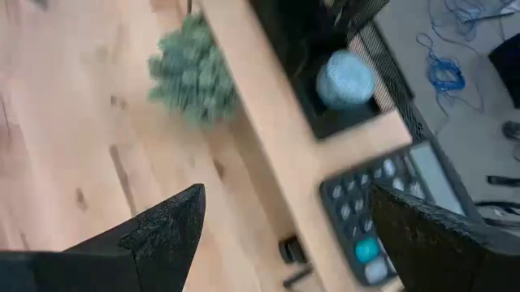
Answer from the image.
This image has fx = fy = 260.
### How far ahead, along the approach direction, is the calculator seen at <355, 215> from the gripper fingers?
13.1 centimeters

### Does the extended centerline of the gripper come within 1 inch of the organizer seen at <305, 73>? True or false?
false

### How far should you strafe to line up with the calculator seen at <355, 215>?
8.5 centimeters to the right

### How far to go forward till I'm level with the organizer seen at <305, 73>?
22.2 centimeters

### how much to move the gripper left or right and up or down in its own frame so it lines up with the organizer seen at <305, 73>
4.0 centimeters to the right / 2.8 centimeters up

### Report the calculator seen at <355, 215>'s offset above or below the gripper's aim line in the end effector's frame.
10.4 centimeters down

